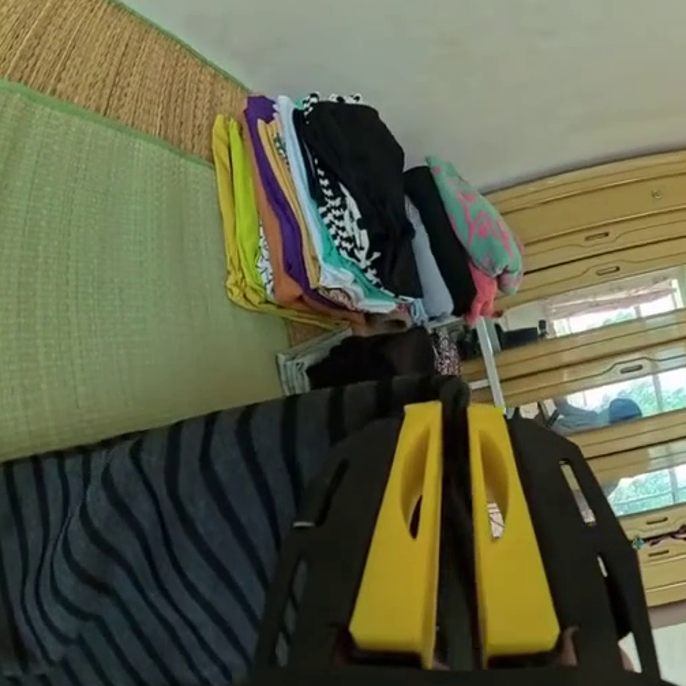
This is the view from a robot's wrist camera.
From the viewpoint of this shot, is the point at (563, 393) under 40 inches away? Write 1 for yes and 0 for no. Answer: 0
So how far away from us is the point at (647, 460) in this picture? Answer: about 42.2 inches
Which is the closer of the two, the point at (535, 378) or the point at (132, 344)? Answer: the point at (132, 344)
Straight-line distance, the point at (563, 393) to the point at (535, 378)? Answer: about 5.0 inches
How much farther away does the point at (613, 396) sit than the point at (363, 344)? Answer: about 20.3 inches
